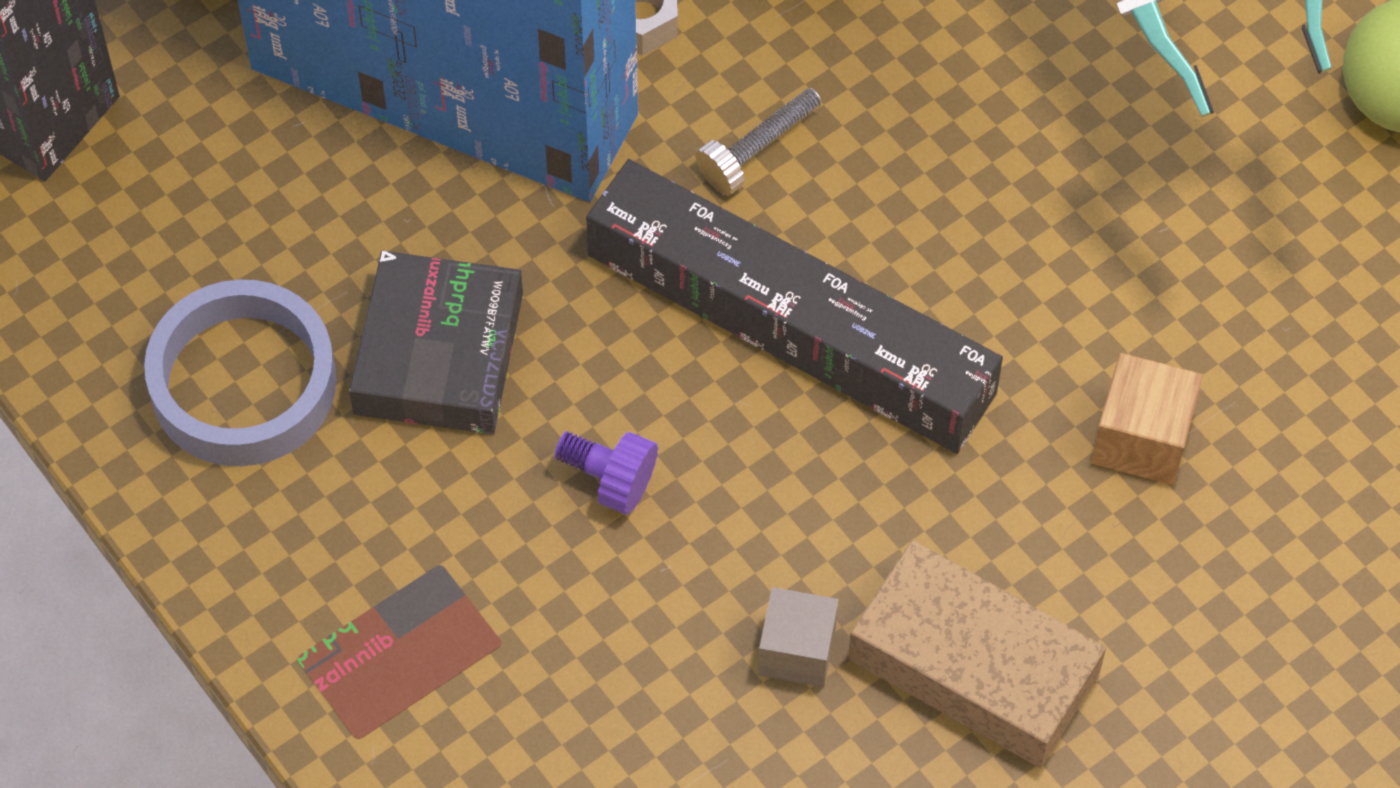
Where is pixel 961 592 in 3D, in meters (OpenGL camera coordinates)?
(0.126, -0.096, -1.733)

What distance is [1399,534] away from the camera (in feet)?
5.855

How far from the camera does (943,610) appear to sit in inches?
68.04

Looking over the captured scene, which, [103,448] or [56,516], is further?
[56,516]

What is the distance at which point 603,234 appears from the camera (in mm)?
1826

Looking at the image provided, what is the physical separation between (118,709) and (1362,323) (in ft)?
3.133

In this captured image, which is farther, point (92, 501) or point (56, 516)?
point (56, 516)

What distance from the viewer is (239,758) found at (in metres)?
2.390

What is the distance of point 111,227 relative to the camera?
186.4 centimetres

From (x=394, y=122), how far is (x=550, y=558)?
0.870ft

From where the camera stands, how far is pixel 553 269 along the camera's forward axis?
185.3 cm

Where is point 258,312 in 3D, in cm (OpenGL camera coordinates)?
(-22.5, 4.2, -183.3)

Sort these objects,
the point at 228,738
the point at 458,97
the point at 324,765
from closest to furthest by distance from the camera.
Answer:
the point at 324,765, the point at 458,97, the point at 228,738

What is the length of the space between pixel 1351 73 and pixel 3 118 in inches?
27.35

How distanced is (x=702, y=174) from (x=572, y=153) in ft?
0.265

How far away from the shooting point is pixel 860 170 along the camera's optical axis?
1881mm

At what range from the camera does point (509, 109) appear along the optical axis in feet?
5.984

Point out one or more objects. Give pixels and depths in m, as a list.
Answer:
- box (793,305): 1.796 m
- block (798,637): 1.722 m
